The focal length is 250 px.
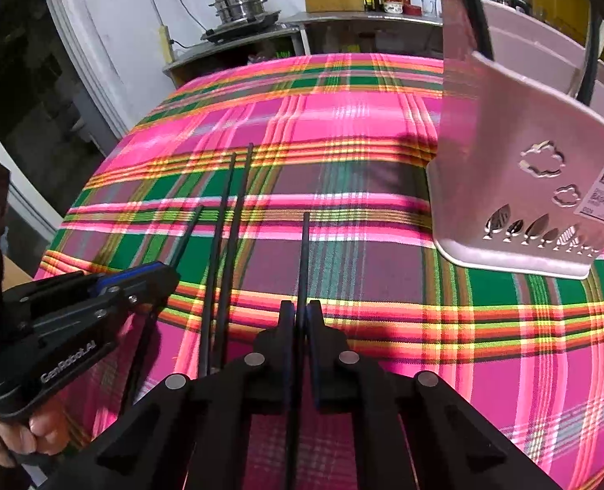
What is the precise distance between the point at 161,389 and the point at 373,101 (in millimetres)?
302

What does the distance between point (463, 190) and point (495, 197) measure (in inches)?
0.73

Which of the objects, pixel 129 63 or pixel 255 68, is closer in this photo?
pixel 255 68

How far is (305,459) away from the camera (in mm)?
89

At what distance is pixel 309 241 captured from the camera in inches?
6.23

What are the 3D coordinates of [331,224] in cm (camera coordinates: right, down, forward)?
(1.9, -1.3, 16.2)

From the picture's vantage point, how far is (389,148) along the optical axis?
19.3 cm

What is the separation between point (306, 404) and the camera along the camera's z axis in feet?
0.35

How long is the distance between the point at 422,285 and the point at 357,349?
50 millimetres

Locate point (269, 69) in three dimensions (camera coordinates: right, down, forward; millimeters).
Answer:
(-58, -325, 386)

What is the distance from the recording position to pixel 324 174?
189mm

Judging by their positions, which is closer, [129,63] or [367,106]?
[367,106]

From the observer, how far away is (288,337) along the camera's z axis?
0.300 feet

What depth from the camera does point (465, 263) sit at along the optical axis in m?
0.13

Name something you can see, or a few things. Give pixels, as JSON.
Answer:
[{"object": "pink utensil holder", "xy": [525, 183]}]

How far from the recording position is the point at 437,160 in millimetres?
160

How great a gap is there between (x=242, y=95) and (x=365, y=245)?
307 mm
